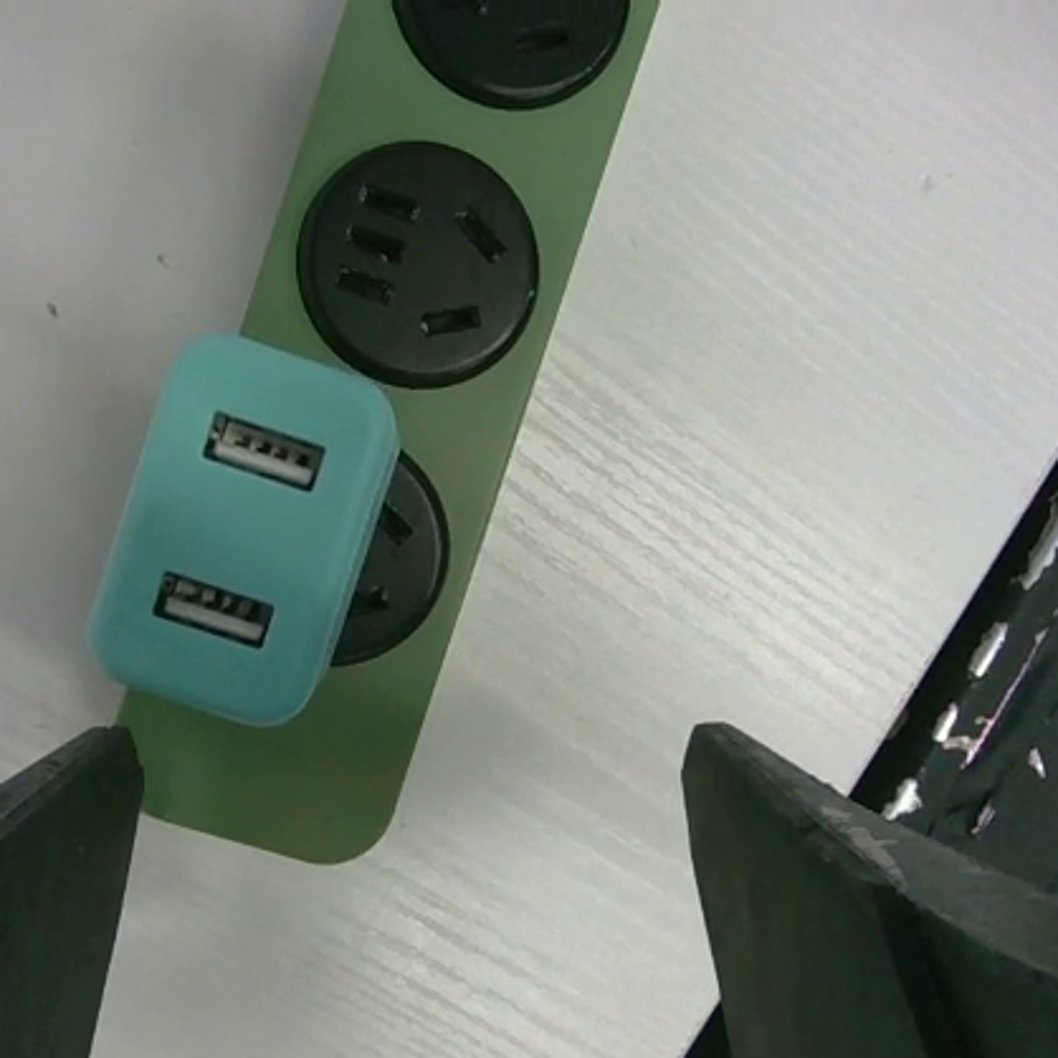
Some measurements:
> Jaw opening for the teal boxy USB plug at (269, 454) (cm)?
2.6 cm
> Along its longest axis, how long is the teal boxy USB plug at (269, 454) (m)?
0.039 m
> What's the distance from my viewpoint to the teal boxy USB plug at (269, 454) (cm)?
11.9 cm
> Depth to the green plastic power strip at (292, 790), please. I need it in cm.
16.8 cm
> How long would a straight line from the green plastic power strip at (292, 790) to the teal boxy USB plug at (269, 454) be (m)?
0.066 m
